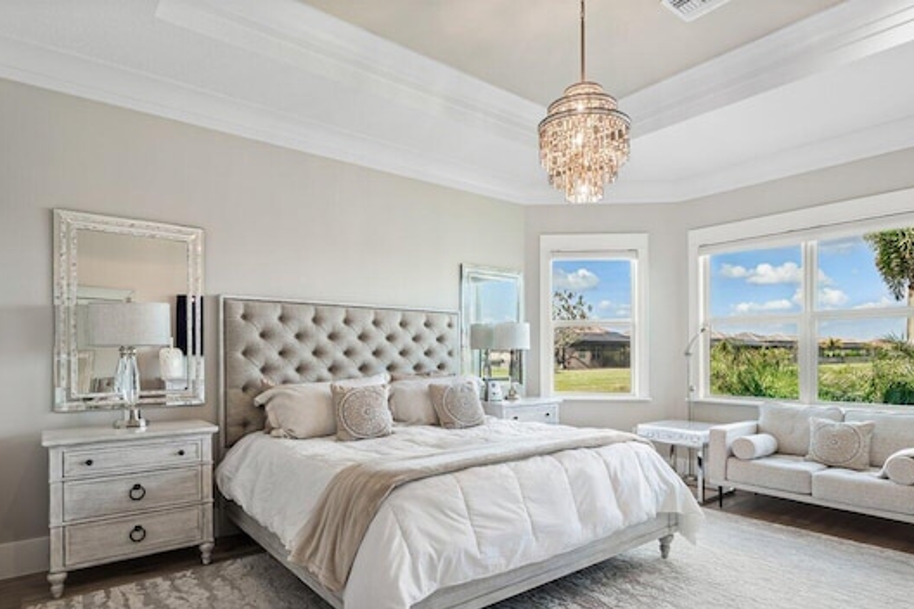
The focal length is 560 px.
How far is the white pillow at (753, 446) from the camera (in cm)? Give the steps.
Edge pixels: (730, 451), (777, 443)
True size ~ 36.7 cm
Size in the image = sqrt((777 - 730)**2 + (451 - 443)**2) = 48 px
Distance from the camera = focal length * true size / size in the image = 560 * 36.7 / 48 = 428.2 cm
